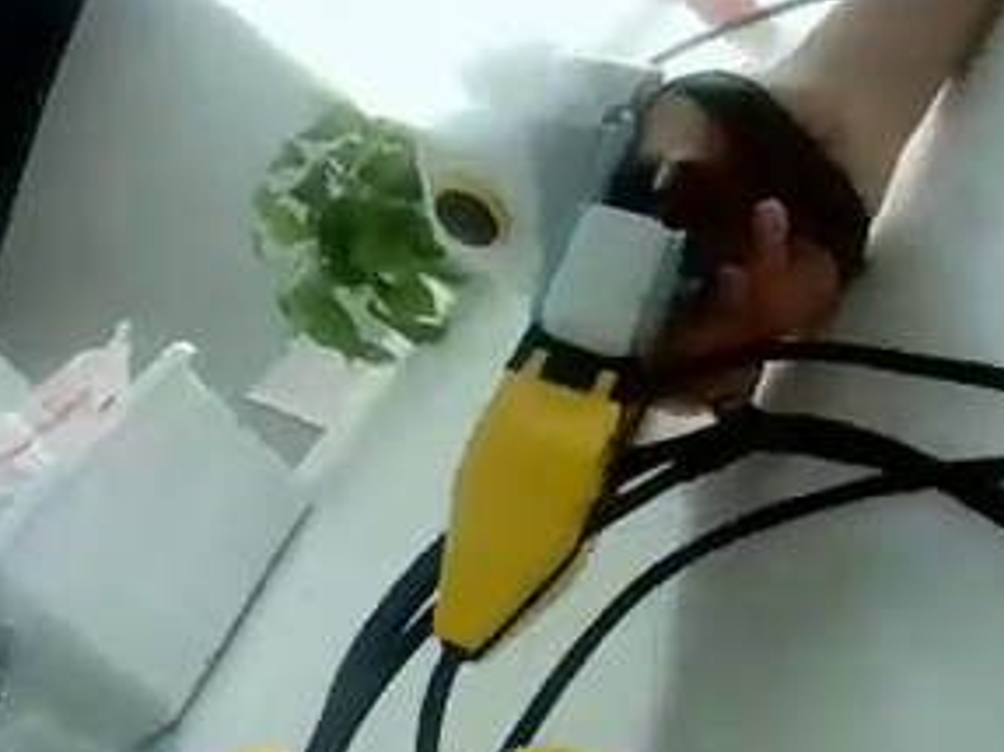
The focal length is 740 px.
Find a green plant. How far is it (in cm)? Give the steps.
Position in the image: (344, 229)
Endpoints: (310, 126), (394, 360)
Size in the image = sqrt((394 - 310)^2 + (360 - 126)^2) = 249 px
True size: about 33.5 cm
Depth = focal length * true size / size in the image = 740 * 33.5 / 249 = 99.6 cm
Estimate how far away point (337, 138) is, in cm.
91.3
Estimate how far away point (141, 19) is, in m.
2.560
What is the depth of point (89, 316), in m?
3.529
